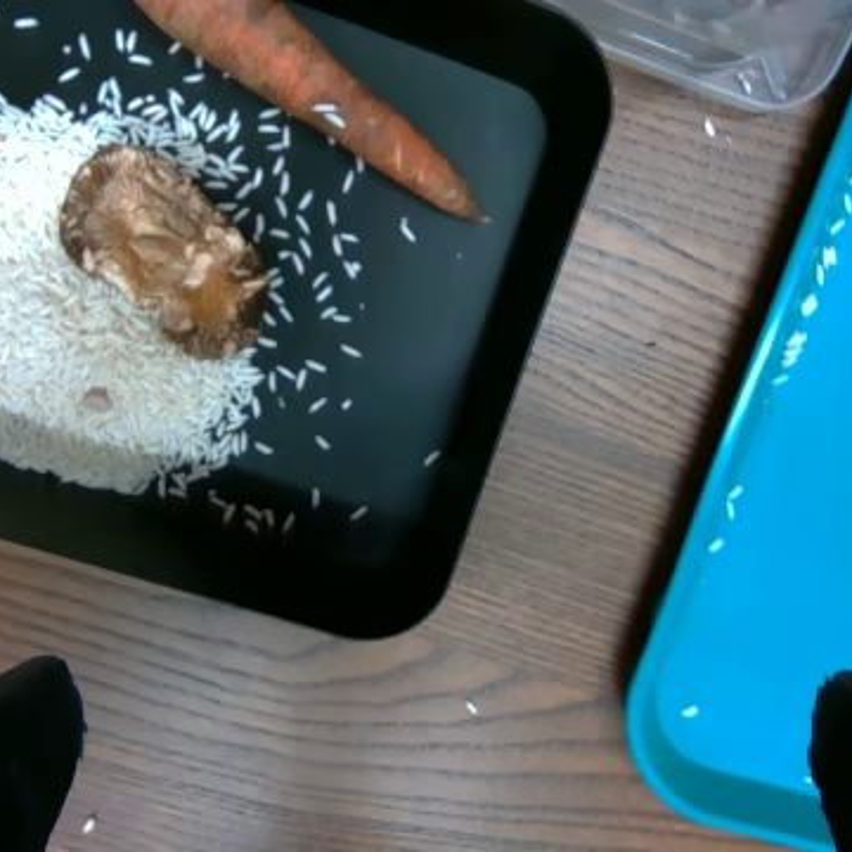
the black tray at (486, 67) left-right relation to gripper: right
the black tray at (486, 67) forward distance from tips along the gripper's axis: 7.6 inches
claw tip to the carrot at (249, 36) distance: 7.7 inches
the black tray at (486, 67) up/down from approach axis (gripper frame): up 2.7 inches
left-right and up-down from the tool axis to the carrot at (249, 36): left 2.2 inches, then up 3.0 inches
